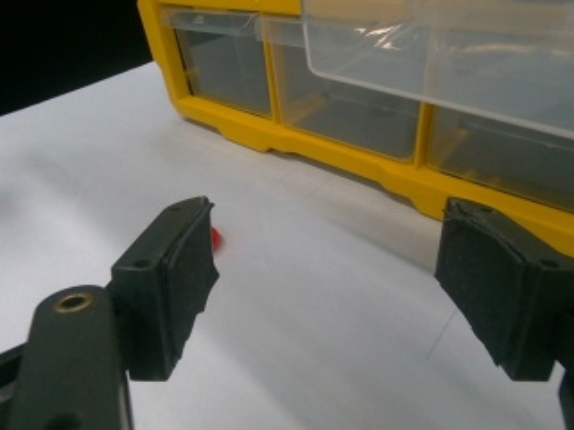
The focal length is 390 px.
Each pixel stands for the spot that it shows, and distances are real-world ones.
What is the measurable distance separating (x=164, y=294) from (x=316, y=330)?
12.8cm

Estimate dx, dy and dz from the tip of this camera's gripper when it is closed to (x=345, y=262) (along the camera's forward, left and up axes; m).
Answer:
(0.110, -0.022, -0.021)

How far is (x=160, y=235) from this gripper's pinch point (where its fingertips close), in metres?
0.05

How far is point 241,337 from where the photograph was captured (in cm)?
19.1

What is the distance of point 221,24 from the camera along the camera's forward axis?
0.922ft

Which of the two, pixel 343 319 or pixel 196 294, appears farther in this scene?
pixel 343 319

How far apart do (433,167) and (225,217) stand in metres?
0.14

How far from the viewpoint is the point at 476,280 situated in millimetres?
87

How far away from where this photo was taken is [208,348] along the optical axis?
0.618 feet

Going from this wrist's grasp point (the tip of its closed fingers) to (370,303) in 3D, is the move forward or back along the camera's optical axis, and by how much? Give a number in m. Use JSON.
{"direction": "forward", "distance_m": 0.087}

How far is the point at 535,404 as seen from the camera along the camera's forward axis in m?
0.15

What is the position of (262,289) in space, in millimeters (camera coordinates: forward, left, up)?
(214, 13, -41)

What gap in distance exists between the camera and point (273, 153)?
326mm

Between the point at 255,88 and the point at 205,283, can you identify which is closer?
the point at 205,283

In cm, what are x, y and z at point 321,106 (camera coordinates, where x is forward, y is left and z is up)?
(27.1, -2.5, 7.6)

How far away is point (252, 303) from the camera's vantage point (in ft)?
0.68

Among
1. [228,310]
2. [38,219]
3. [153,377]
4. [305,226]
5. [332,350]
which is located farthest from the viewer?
[38,219]

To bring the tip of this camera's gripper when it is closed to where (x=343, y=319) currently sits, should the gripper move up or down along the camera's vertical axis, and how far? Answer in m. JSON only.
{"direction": "down", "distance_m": 0.046}

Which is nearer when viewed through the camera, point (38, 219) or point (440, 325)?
point (440, 325)

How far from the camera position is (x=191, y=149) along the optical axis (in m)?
0.35

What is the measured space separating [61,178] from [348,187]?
0.24 metres

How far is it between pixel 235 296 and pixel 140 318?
0.462 ft

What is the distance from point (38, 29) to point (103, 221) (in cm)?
59.5

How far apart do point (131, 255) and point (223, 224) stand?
185mm

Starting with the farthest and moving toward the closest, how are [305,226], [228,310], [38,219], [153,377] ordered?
[38,219]
[305,226]
[228,310]
[153,377]

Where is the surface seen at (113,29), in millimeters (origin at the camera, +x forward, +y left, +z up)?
(761, 337, 362)

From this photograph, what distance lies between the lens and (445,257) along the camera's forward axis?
0.10m
